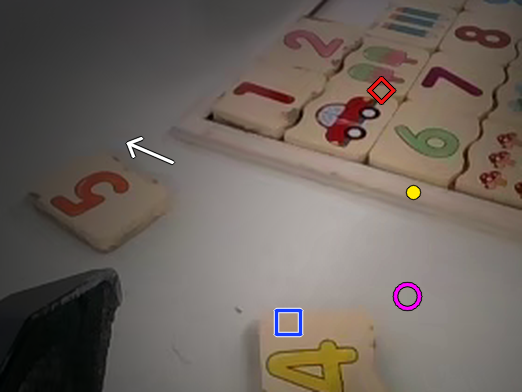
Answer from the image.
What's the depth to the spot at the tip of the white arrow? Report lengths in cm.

24.1

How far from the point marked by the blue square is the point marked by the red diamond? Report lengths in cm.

10.8

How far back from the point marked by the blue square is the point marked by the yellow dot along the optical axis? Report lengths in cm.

3.8

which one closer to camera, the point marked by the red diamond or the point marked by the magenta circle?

point marked by the magenta circle

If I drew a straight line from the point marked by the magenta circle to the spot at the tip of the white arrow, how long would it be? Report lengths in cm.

10.6

